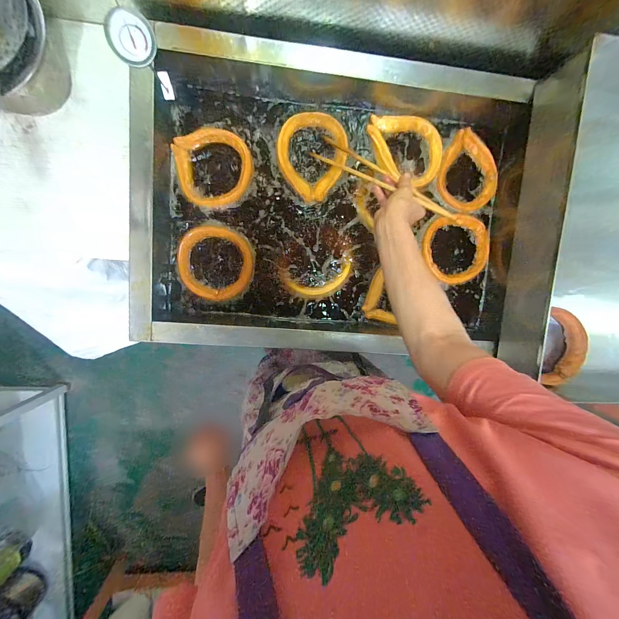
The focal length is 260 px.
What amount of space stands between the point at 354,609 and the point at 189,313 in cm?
56.4

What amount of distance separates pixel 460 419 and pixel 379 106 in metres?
0.648

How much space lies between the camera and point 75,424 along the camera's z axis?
137.1cm

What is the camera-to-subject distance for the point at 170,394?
134.7 cm

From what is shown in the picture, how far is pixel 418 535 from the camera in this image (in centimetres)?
16.6

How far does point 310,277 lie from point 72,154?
55.2 centimetres

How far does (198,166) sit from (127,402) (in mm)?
1235

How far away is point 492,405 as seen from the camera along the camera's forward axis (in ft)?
0.803

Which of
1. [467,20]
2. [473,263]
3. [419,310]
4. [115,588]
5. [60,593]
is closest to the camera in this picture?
[419,310]

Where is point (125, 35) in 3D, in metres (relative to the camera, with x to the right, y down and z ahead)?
(-0.221, -0.329, 0.318)

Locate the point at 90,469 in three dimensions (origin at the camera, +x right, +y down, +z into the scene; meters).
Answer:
(-1.217, 0.888, 1.465)

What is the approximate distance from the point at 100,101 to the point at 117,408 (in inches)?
51.51

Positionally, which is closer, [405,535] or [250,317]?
[405,535]

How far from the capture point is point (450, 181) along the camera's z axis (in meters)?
0.620

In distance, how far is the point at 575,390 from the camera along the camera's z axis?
120.0 cm

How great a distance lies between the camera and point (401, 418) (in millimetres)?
252

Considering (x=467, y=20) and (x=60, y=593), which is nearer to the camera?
(x=467, y=20)

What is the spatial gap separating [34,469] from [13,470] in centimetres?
10.7

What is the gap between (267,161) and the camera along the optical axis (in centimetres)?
58.2

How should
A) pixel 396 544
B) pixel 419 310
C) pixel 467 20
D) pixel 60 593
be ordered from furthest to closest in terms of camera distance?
pixel 60 593, pixel 467 20, pixel 419 310, pixel 396 544

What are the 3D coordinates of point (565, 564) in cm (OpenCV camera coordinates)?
(13.8, 13.7, 14.2)

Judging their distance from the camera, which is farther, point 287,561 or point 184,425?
point 184,425

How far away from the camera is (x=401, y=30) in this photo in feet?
1.567
